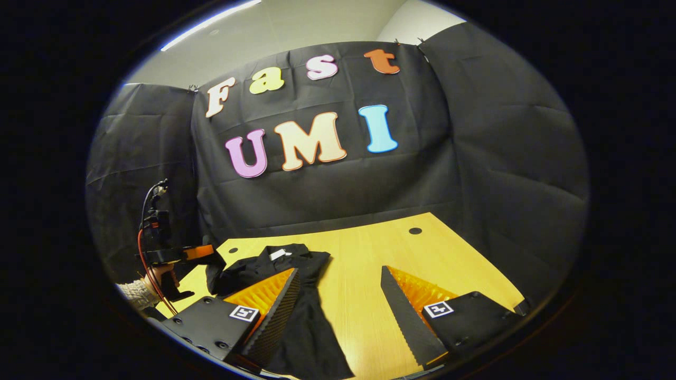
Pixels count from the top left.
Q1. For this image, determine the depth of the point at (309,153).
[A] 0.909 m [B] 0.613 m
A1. A

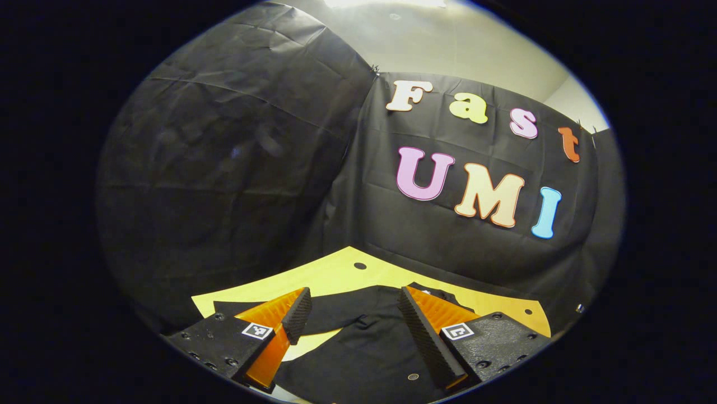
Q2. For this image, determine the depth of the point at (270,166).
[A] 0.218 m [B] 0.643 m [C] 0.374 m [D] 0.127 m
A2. B

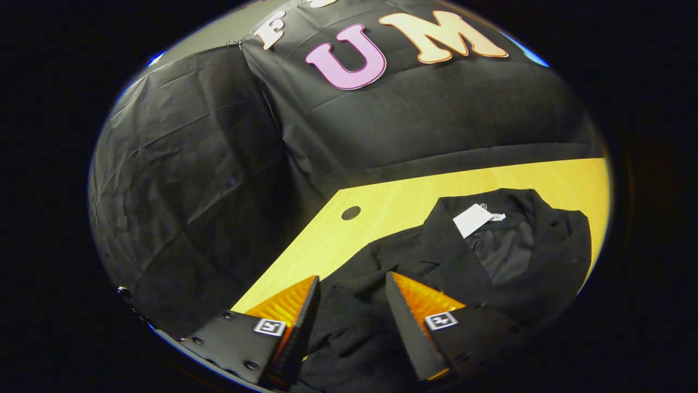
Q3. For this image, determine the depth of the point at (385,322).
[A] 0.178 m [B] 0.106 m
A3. A

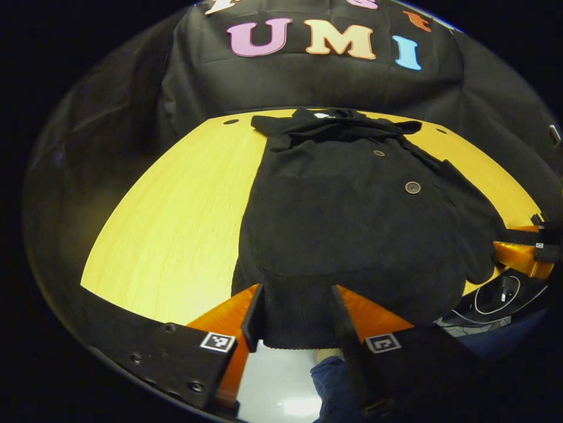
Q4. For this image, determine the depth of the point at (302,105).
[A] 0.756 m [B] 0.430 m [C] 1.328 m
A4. A

